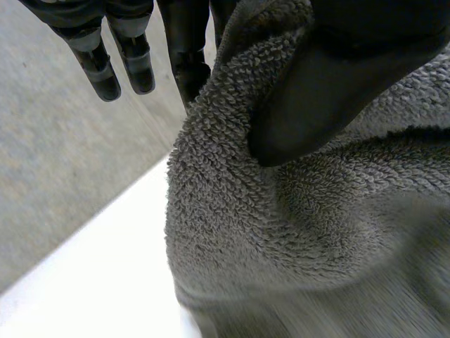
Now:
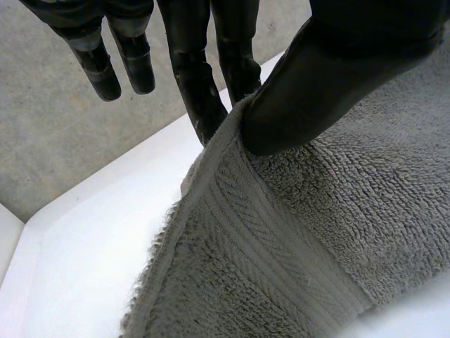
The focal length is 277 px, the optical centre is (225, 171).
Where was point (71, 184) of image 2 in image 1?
[10, 281]
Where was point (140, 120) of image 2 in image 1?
[88, 196]
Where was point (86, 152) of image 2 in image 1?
[26, 242]
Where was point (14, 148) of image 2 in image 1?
out of view
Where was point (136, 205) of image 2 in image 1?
[81, 311]
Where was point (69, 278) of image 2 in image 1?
out of view
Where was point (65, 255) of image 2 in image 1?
out of view
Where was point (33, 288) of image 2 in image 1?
out of view
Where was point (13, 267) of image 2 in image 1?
out of view
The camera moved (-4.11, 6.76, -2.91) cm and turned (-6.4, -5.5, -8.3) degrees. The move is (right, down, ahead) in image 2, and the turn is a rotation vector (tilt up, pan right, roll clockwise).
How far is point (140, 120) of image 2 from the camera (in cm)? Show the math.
Match in image 1: (88, 196)
Lens distortion: small
With the camera's turn undone = (88, 196) rotated by (6.4, 5.5, 8.3) degrees = (120, 147)
Parallax in y = 147 - 120 = 27 px
Pixels from centre = 147 - 171 = -24 px
Depth = (focal length * move down - pixels from centre * move ahead) / parallax = (277 * 6.76 - (-24) * (-2.91)) / 27 = (1872.52 - 69.84) / 27 = 1802.68 / 27 = 66.8 cm
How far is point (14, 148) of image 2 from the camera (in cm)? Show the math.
Match in image 1: out of view, so can't triangulate
Depth ~ 57.5 cm
